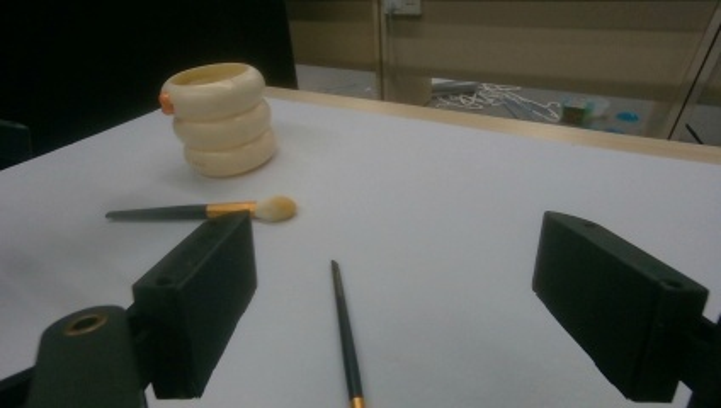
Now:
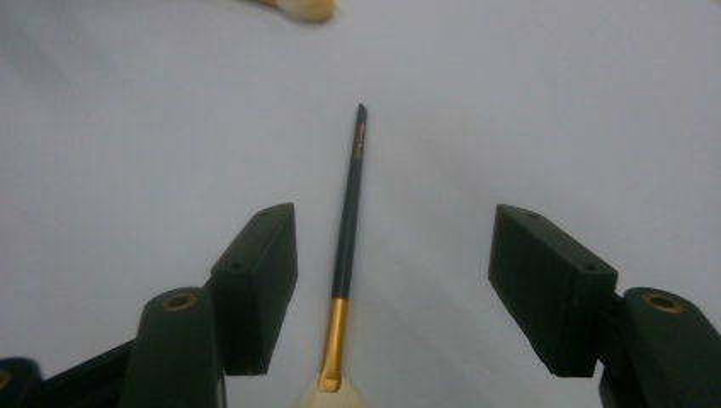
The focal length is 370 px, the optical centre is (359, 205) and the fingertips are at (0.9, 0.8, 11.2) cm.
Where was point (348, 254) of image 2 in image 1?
[352, 363]
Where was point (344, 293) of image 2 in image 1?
[358, 393]
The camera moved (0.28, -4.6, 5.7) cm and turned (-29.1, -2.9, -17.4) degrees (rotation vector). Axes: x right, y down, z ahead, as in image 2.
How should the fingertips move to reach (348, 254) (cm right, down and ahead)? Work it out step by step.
Same point in image 1: (352, 363)
Lens distortion: small
With the camera's turn undone = (352, 363) rotated by (29.1, 2.9, 17.4) degrees = (355, 163)
Shift in y = 163 - 254 = -91 px
Pixels from centre = 163 - 205 = -42 px
Depth = (focal length * move down - pixels from centre * move ahead) / shift = (370 * (-4.6) - (-42) * 5.7) / (-91) = (-1702 - (-239.4)) / (-91) = -1462.6 / (-91) = 16.1 cm
Right of the camera = (x - centre x) * depth / focal length = (348 - 359) * 16.1 / 370 = -0.5 cm
Down from the camera = (y - centre y) * depth / focal length = (254 - 205) * 16.1 / 370 = 2.1 cm
Offset = (right, down, depth) - fingertips = (-0.5, 2.1, 16.1) - (0.9, 0.8, 11.2) = (-1.4, 1.3, 4.9) cm
If I closed now, would that point be between the fingertips? no
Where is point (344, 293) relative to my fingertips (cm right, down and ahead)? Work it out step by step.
Same point in image 1: (358, 393)
Lens distortion: small
With the camera's turn undone = (358, 393) rotated by (29.1, 2.9, 17.4) degrees = (353, 188)
Shift in y = 188 - 293 = -105 px
Pixels from centre = 188 - 205 = -17 px
Depth = (focal length * move down - pixels from centre * move ahead) / shift = (370 * (-4.6) - (-17) * 5.7) / (-105) = (-1702 - (-96.9)) / (-105) = -1605.1 / (-105) = 15.3 cm
Right of the camera = (x - centre x) * depth / focal length = (344 - 359) * 15.3 / 370 = -0.6 cm
Down from the camera = (y - centre y) * depth / focal length = (293 - 205) * 15.3 / 370 = 3.6 cm
Offset = (right, down, depth) - fingertips = (-0.6, 3.6, 15.3) - (0.9, 0.8, 11.2) = (-1.5, 2.8, 4.1) cm
If I closed now, would that point be between the fingertips? no
